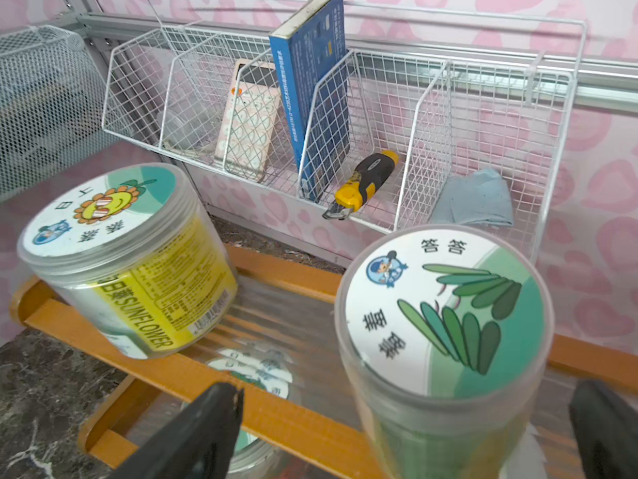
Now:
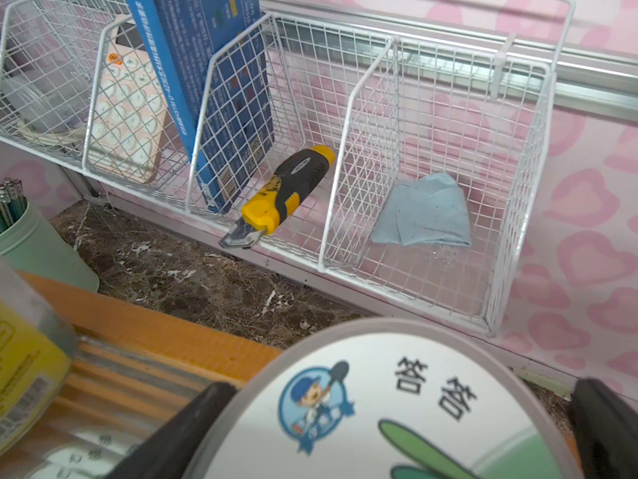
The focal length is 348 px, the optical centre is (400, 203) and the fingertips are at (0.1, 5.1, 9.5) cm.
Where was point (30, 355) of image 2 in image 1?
[222, 273]
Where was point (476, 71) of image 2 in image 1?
[513, 82]
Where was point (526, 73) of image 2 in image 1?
[553, 81]
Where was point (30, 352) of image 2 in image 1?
[222, 271]
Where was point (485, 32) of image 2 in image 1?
[520, 51]
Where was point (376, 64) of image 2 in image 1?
[434, 82]
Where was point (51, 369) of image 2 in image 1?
[230, 287]
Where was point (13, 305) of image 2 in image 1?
[216, 241]
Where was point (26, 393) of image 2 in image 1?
[219, 297]
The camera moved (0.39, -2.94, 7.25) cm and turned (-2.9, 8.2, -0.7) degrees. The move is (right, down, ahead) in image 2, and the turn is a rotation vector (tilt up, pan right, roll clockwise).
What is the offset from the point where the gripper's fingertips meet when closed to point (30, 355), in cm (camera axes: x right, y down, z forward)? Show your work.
Match in image 1: (222, 273)
Lens distortion: small
Without the rotation = (222, 273) rotated by (2.9, -8.2, 0.7) degrees = (155, 258)
Disparity in x = 155 - 30 = 125 px
Pixels from centre = 155 - 400 = -245 px
Depth = (focal length * move right - pixels from centre * move ahead) / disparity = (348 * 0.39 - (-245) * 7.25) / 125 = (135.72 - (-1776.25)) / 125 = 1911.97 / 125 = 15.3 cm
Right of the camera ~ -16.4 cm
Down from the camera ~ 6.3 cm
From the fingertips = (right, down, depth) - fingertips = (-16.4, 6.3, 15.3) - (0.1, 5.1, 9.5) = (-16.5, 1.2, 5.8) cm
Would the fingertips close on that exact spot? no
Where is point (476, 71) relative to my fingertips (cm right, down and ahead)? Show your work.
Match in image 1: (513, 82)
Lens distortion: small
Without the rotation = (513, 82) rotated by (2.9, -8.2, 0.7) degrees = (463, 68)
Disparity in x = 463 - 476 = -13 px
Pixels from centre = 463 - 400 = 63 px
Depth = (focal length * move right - pixels from centre * move ahead) / disparity = (348 * 0.39 - 63 * 7.25) / (-13) = (135.72 - 456.75) / (-13) = -321.03 / (-13) = 24.7 cm
Right of the camera ~ 5.4 cm
Down from the camera ~ -8.8 cm
From the fingertips = (right, down, depth) - fingertips = (5.4, -8.8, 24.7) - (0.1, 5.1, 9.5) = (5.3, -13.9, 15.2) cm
Would the fingertips close on that exact spot? no
